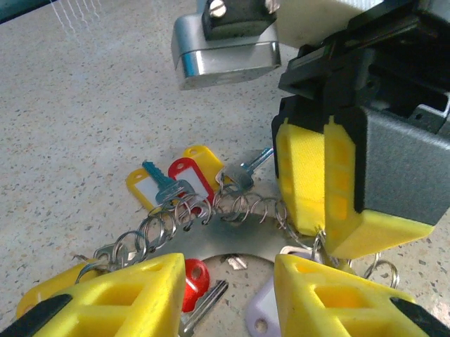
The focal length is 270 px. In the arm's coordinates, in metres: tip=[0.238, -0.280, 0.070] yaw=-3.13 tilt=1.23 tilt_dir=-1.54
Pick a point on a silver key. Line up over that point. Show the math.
Silver key: at (205, 303)
Where the gripper would land: (236, 316)
Error right in the image ≈ -0.015 m
Error up in the image ≈ 0.006 m
Image right, in the arm's axes = (cos(yaw), sin(yaw)) = (cos(-3.13), sin(-3.13)) = (-1.000, -0.012)
Image up, in the arm's axes = (-sin(yaw), cos(yaw)) = (0.012, -1.000)
Move = error right × image right + error up × image up = -0.015 × (-1.000, -0.012) + 0.006 × (0.012, -1.000) = (0.015, -0.006) m
Goal = tip + move = (0.238, -0.280) + (0.015, -0.006) = (0.253, -0.286) m
Length of the move = √(0.015² + (-0.006)²) = 0.016 m
Lined up before moving (within 0.02 m)? 0.016 < 0.02, so yes
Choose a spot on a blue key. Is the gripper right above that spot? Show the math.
Blue key: at (171, 189)
Where the gripper would land: (236, 316)
Error right in the image ≈ -0.042 m
Error up in the image ≈ 0.077 m
Image right, in the arm's axes = (cos(yaw), sin(yaw)) = (cos(-3.13), sin(-3.13)) = (-1.000, -0.012)
Image up, in the arm's axes = (-sin(yaw), cos(yaw)) = (0.012, -1.000)
Move = error right × image right + error up × image up = -0.042 × (-1.000, -0.012) + 0.077 × (0.012, -1.000) = (0.043, -0.076) m
Goal = tip + move = (0.238, -0.280) + (0.043, -0.076) = (0.281, -0.356) m
Length of the move = √(0.043² + (-0.076)²) = 0.087 m
Lined up (within 0.02 m)? 0.087 ≥ 0.02, so no
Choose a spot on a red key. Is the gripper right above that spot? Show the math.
Red key: at (197, 274)
Where the gripper would land: (236, 316)
Error right in the image ≈ -0.020 m
Error up in the image ≈ 0.020 m
Image right, in the arm's axes = (cos(yaw), sin(yaw)) = (cos(-3.13), sin(-3.13)) = (-1.000, -0.012)
Image up, in the arm's axes = (-sin(yaw), cos(yaw)) = (0.012, -1.000)
Move = error right × image right + error up × image up = -0.020 × (-1.000, -0.012) + 0.020 × (0.012, -1.000) = (0.020, -0.020) m
Goal = tip + move = (0.238, -0.280) + (0.020, -0.020) = (0.258, -0.300) m
Length of the move = √(0.020² + (-0.020)²) = 0.028 m
Lined up (within 0.02 m)? 0.028 ≥ 0.02, so no
